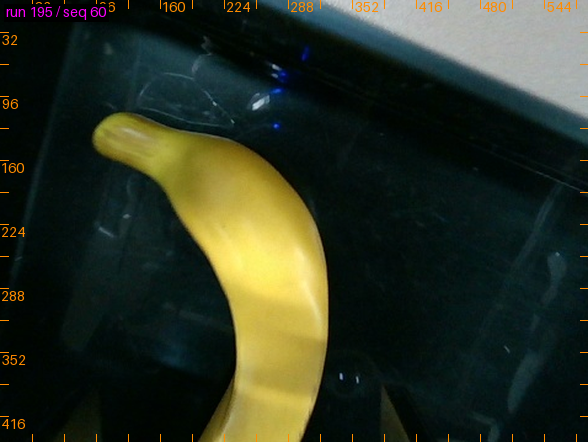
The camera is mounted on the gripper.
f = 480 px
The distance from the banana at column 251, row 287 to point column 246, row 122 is 6 cm.
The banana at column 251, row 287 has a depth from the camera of 16 cm.
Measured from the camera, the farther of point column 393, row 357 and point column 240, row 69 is point column 393, row 357.
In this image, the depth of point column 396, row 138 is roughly 18 cm.
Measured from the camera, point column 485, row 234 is 19 cm away.
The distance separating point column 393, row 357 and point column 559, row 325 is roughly 7 cm.
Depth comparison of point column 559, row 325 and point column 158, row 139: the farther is point column 559, row 325.
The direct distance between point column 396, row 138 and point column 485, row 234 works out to 5 cm.
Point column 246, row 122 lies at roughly 18 cm from the camera.
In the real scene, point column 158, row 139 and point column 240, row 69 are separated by 4 cm, point to point.
